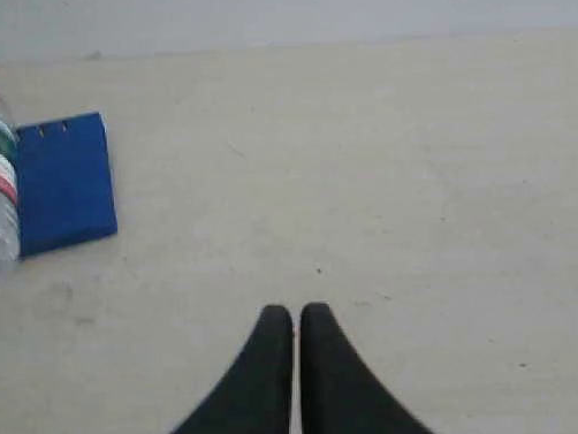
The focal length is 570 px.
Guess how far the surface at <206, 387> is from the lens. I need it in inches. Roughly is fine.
Roughly 12 inches from the viewpoint.
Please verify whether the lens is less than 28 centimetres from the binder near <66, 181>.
No.
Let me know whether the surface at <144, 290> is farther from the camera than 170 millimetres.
Yes.
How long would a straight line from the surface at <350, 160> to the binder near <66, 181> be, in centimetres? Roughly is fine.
My estimate is 23 centimetres.
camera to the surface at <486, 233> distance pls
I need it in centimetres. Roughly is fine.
It's 39 centimetres away.
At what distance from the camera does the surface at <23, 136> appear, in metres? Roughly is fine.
Somewhere near 0.50 metres.
